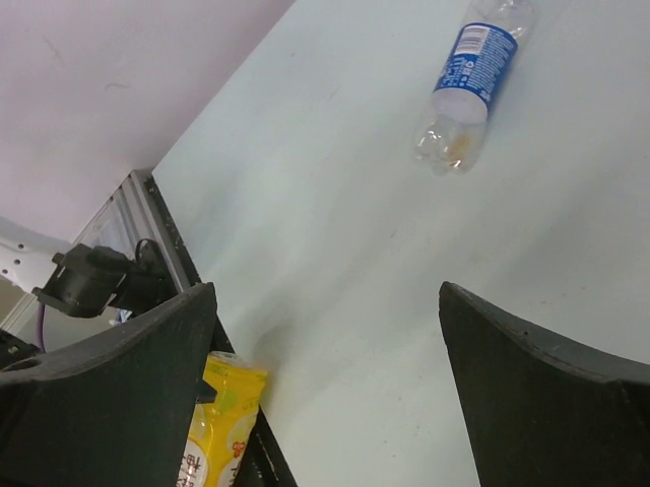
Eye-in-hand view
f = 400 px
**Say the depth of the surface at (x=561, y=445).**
The camera is 0.071 m from the surface at (x=561, y=445).

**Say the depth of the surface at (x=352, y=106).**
The camera is 0.519 m from the surface at (x=352, y=106).

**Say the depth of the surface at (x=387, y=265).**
The camera is 0.412 m from the surface at (x=387, y=265).

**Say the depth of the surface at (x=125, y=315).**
The camera is 0.619 m from the surface at (x=125, y=315).

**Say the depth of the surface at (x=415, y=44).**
The camera is 0.497 m from the surface at (x=415, y=44).

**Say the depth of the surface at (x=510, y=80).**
The camera is 0.408 m from the surface at (x=510, y=80).

